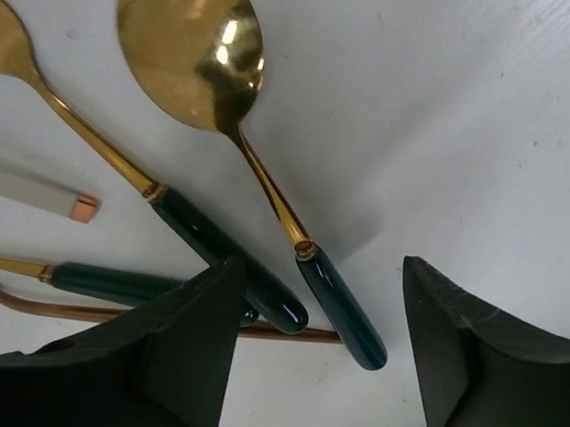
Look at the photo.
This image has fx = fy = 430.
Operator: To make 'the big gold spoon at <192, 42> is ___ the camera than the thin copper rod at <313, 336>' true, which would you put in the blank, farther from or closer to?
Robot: closer to
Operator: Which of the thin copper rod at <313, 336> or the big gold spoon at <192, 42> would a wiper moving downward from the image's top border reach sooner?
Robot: the big gold spoon
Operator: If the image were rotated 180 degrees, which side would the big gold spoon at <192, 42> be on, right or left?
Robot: right
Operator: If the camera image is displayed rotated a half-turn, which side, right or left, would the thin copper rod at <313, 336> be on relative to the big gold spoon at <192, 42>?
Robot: left
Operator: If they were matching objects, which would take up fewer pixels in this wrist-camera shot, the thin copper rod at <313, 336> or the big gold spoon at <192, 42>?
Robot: the thin copper rod
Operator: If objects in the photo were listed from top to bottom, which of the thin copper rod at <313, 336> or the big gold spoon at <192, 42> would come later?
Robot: the thin copper rod
